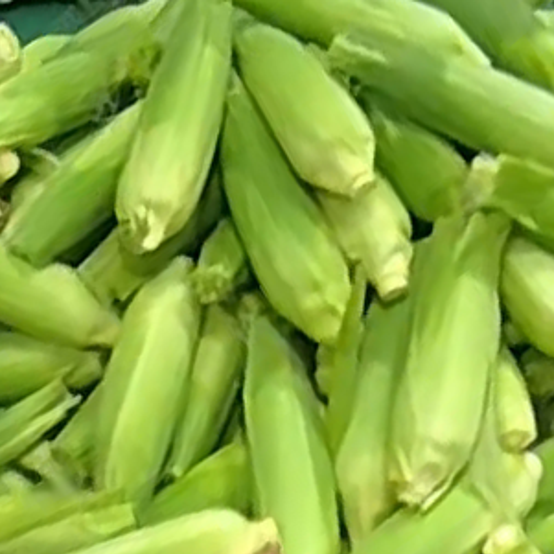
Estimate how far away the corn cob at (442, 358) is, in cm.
77.1
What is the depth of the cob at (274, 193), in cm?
83.7
